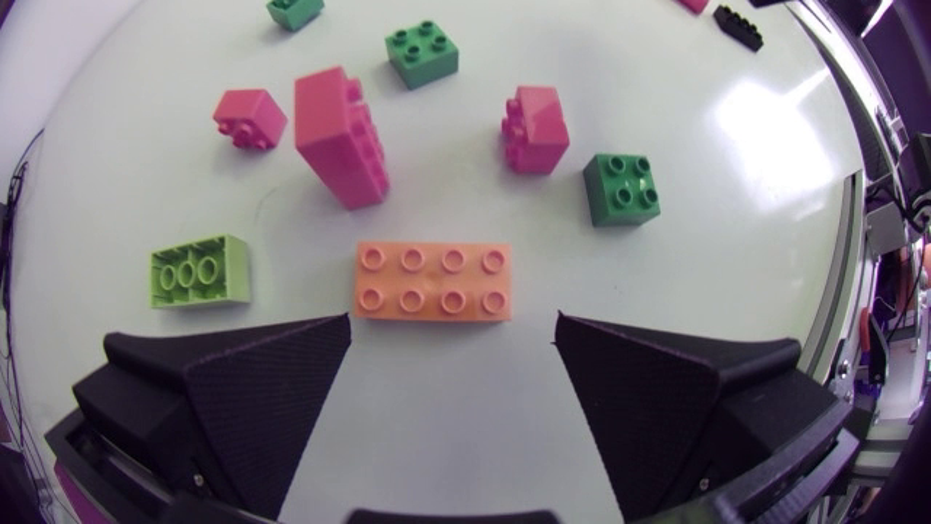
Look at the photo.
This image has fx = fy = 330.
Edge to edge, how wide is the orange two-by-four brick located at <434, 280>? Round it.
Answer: Maybe 0.03 m.
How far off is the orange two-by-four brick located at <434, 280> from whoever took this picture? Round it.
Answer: 0.13 m.
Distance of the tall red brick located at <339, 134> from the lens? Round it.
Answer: Roughly 0.10 m from the viewpoint.
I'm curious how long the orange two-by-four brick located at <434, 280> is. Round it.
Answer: Roughly 0.06 m.
